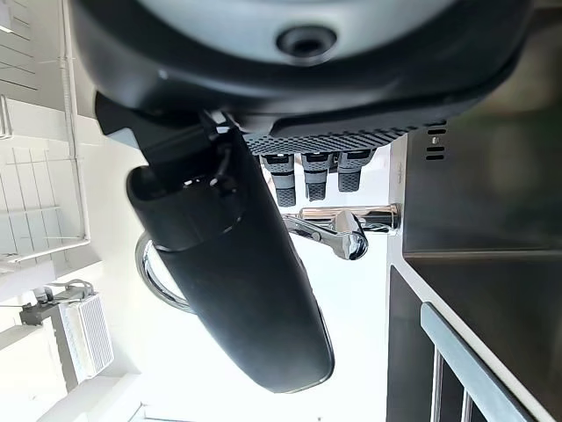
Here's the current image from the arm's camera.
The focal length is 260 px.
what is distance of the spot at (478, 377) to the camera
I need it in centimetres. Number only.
16.8
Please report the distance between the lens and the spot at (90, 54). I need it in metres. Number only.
0.043
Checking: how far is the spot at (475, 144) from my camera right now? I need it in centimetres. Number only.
28.1
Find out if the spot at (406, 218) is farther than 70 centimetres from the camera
no
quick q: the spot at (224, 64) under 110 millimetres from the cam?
yes
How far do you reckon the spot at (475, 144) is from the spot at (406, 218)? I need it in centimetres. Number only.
10.2
